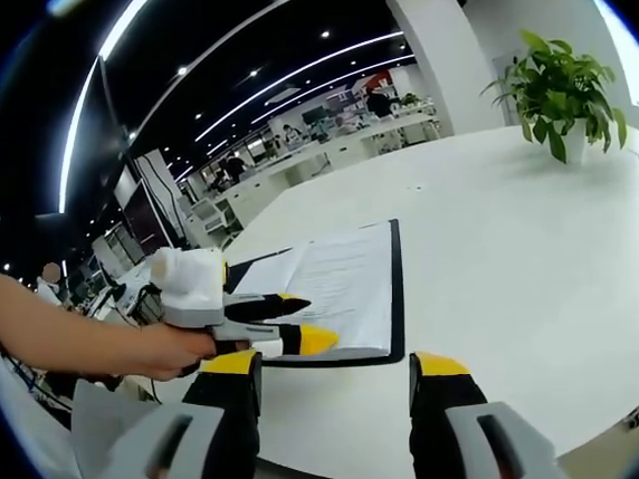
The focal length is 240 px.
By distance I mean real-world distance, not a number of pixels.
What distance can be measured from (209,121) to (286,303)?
5821mm

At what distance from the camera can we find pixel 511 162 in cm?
46.3

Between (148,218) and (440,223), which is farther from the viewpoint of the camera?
(148,218)

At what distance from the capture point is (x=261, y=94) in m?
4.694

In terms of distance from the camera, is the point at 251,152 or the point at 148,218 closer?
the point at 148,218

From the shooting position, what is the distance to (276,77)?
4292 millimetres

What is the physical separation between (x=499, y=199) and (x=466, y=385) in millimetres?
443

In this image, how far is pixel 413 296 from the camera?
280 mm

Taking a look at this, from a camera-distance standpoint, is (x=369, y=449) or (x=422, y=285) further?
(x=422, y=285)

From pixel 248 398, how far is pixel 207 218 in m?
3.597

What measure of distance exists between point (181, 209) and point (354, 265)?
152.28 inches

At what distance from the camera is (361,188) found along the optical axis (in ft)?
2.473

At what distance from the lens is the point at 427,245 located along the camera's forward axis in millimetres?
355

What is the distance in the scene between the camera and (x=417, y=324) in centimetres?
24.2

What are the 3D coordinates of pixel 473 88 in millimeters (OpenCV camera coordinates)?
(1683, -1743, 1826)

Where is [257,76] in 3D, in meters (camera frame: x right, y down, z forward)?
(-1.315, -3.404, 3.934)

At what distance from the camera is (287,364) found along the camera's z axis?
27.3cm
